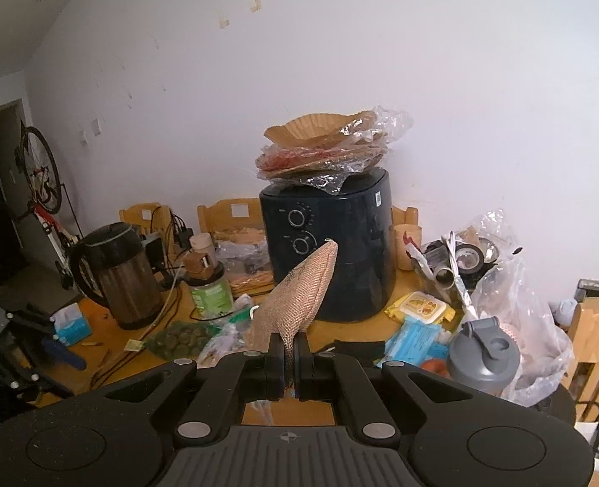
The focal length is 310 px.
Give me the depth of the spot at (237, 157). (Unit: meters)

1.020 meters, roughly.

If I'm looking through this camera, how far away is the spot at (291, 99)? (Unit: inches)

33.6 inches from the camera.

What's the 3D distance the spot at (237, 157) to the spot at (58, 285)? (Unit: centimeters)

The distance is about 269.2 centimeters.

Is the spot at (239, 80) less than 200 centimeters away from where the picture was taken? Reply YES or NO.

YES

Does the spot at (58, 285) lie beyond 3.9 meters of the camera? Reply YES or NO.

NO

